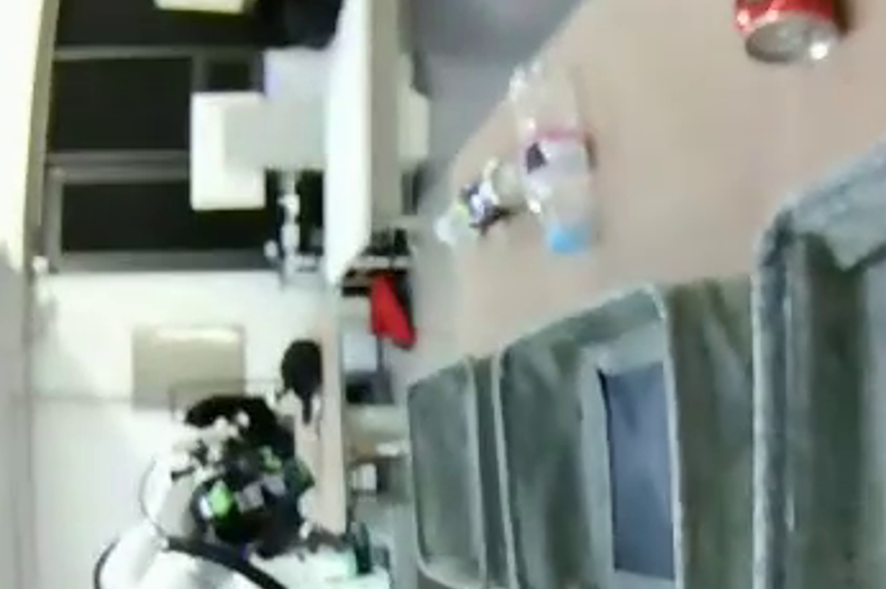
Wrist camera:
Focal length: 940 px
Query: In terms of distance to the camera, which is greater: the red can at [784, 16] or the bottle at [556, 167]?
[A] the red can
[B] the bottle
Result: B
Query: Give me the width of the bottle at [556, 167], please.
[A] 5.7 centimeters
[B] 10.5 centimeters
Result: A
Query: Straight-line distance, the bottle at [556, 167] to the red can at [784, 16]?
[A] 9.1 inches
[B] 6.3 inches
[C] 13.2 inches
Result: C
